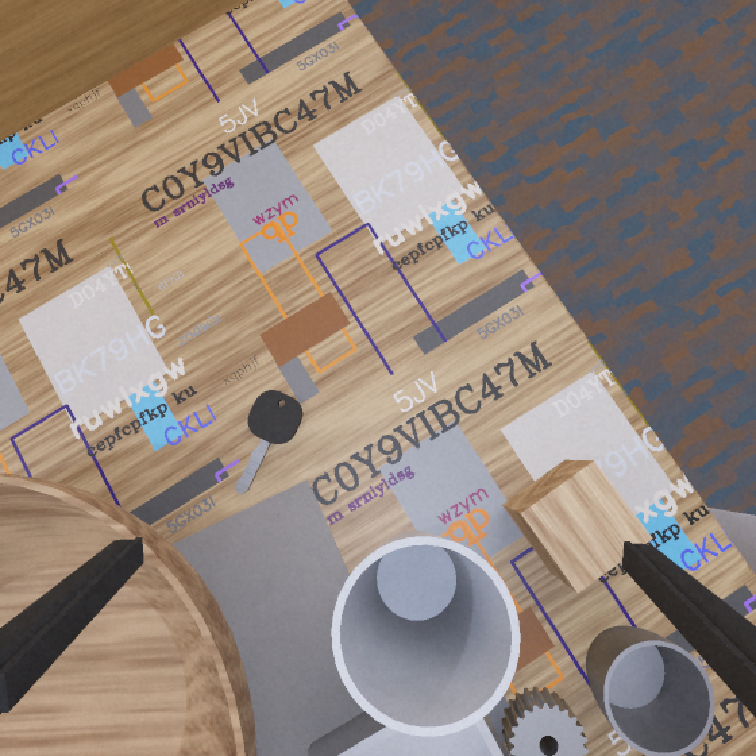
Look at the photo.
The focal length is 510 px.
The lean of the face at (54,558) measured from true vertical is 56 degrees.
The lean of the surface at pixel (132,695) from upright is 90 degrees.
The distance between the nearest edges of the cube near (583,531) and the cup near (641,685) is 1.3 inches.
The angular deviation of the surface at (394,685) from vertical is 7 degrees.
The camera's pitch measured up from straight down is 9 degrees.
